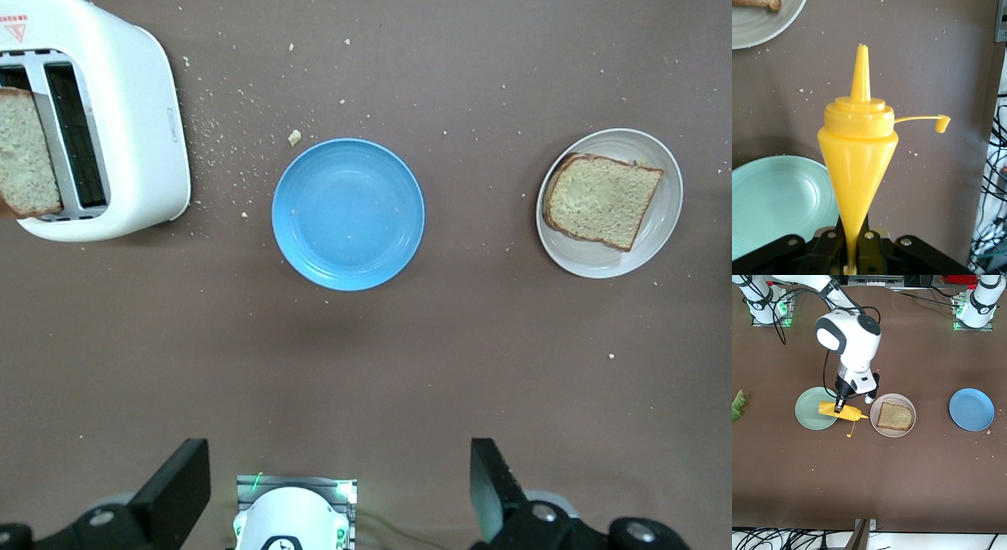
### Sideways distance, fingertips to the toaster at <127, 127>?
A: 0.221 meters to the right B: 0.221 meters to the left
B: 0.221 meters to the left

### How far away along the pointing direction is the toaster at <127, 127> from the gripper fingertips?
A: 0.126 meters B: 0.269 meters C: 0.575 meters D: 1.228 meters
B: 0.269 meters

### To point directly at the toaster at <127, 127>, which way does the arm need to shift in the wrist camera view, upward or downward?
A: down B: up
B: up

